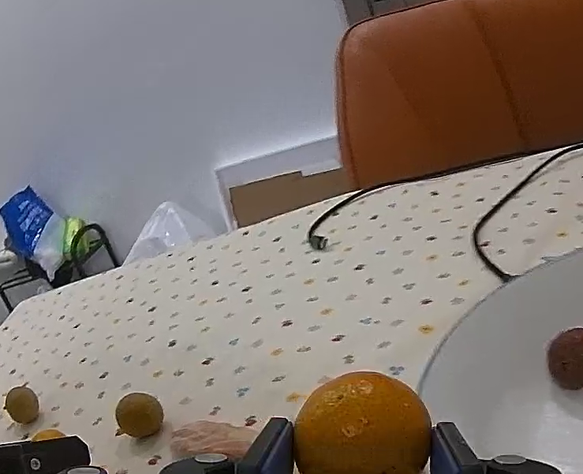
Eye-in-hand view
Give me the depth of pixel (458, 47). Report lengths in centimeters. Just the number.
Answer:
64.8
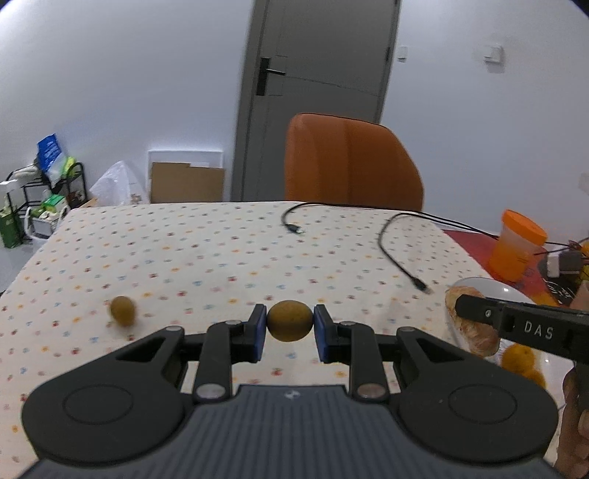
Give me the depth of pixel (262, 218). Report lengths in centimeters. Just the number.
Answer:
41.9
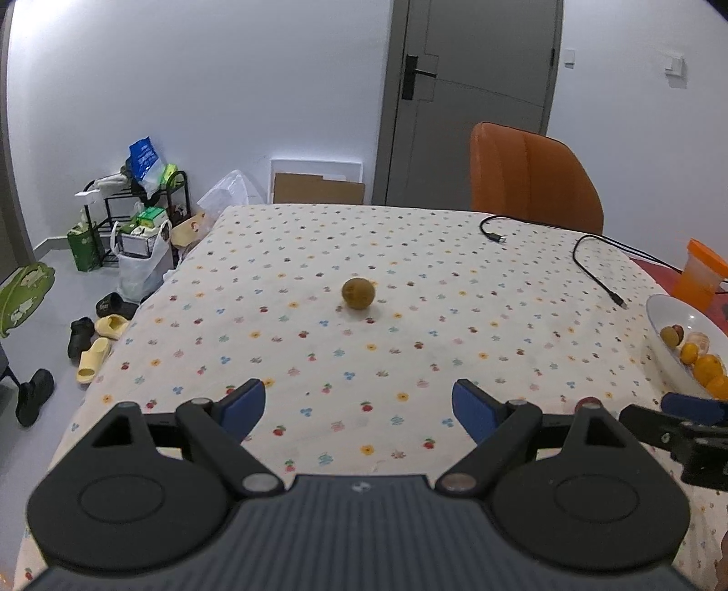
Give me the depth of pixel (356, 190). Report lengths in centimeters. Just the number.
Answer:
158.6
